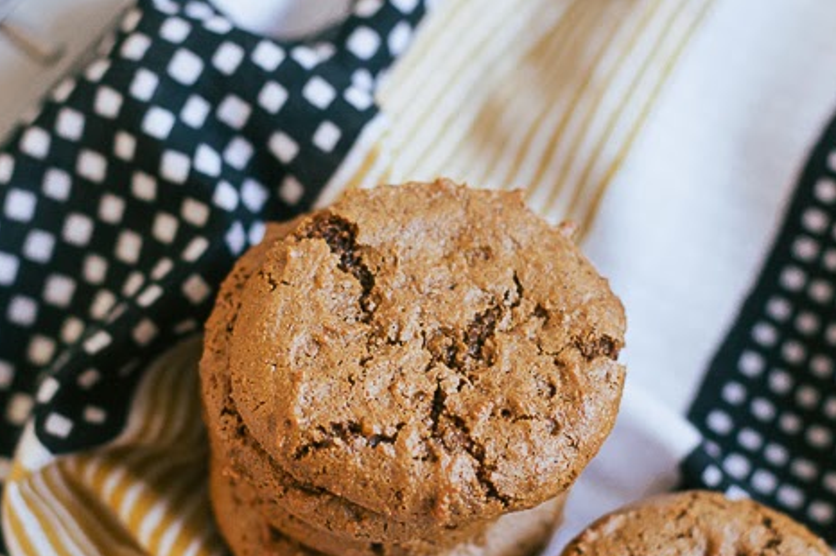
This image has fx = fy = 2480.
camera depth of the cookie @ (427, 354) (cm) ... 43.1
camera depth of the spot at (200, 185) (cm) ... 48.5
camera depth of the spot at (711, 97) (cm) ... 51.6
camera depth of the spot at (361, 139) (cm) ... 48.9
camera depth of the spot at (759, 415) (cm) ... 51.0
